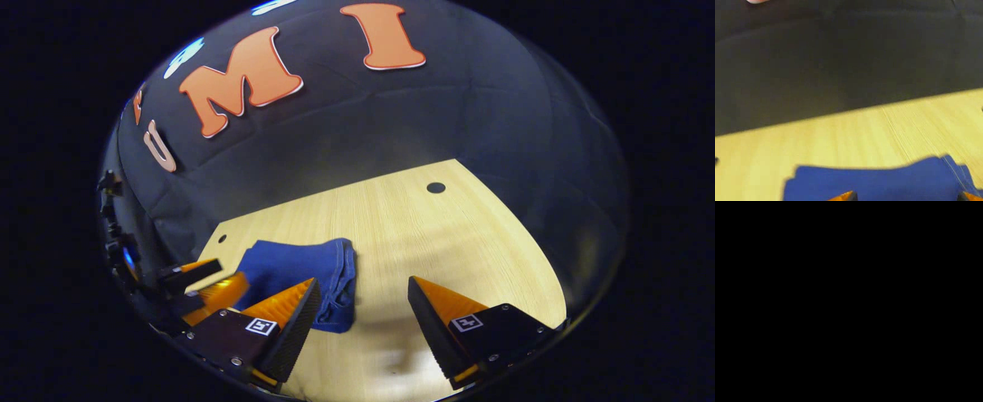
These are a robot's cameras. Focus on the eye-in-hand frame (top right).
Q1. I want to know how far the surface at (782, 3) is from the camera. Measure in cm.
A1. 43.4 cm

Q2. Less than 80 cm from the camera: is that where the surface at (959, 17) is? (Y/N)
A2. Y

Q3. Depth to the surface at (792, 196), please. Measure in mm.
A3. 317 mm

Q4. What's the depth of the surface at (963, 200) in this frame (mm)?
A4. 110 mm

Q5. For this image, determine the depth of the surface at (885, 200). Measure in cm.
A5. 26.9 cm

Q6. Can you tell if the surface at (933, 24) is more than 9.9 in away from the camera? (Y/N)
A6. Y

